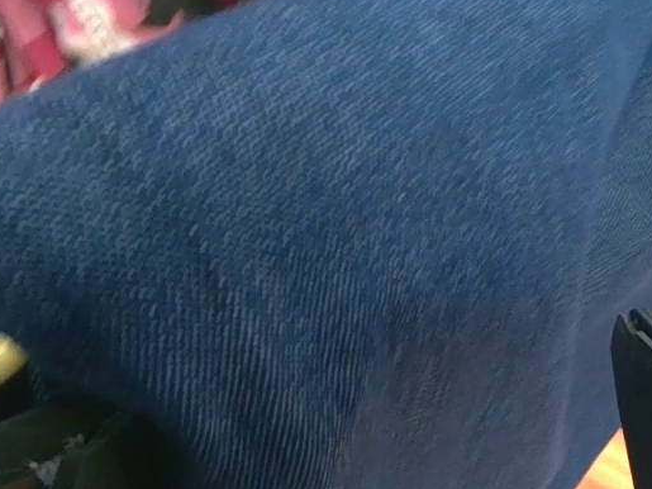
(1) Determine whether pixel x=201, y=93 is positioned at a distance of less than 4.3 centimetres from the camera. True or false?
Solution: False
(2) Of pixel x=458, y=133 and pixel x=238, y=293, which sits deeper in the scene?
Solution: Pixel x=458, y=133
(3) Judging from the image, how far is pixel x=429, y=137 from pixel x=472, y=200?
Solution: Around 1.2 centimetres
(4) Between pixel x=472, y=200 and pixel x=210, y=109, which is further from where the shot was taken?
Solution: Pixel x=472, y=200
